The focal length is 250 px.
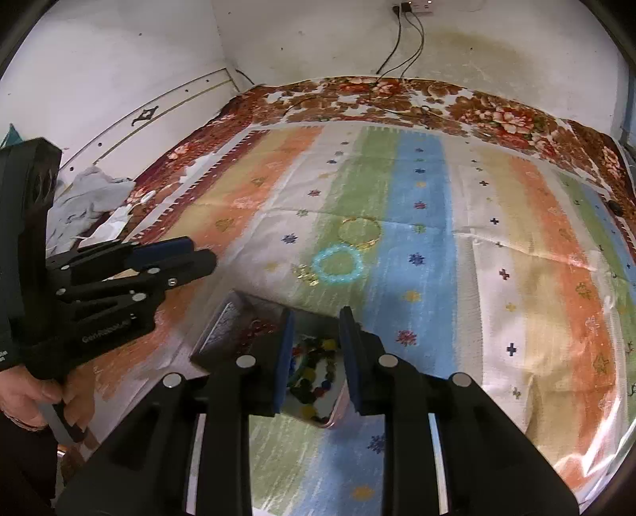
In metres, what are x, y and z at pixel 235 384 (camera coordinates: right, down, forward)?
(-0.026, 0.040, 0.067)

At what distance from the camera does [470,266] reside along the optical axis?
291 mm

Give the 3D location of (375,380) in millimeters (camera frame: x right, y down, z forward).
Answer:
(19, 42, 73)

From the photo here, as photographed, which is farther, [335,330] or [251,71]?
[251,71]

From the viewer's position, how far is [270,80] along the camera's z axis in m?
1.042

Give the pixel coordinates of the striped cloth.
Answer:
[588,433]

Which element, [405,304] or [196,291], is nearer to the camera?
[405,304]

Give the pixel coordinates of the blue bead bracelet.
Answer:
(337, 263)

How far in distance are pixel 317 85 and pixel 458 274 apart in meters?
1.049

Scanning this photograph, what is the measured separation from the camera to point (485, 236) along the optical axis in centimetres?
32.0

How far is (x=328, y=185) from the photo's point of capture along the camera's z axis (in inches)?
17.85

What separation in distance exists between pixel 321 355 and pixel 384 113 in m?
0.789

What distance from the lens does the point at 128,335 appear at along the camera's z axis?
8.1 centimetres

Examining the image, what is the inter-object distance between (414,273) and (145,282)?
29.3 centimetres

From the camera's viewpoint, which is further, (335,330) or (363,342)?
(335,330)

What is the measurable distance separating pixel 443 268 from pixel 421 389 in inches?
10.73

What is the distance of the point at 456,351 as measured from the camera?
217 mm

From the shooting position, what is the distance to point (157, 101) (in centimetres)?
72.1

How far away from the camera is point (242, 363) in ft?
0.252
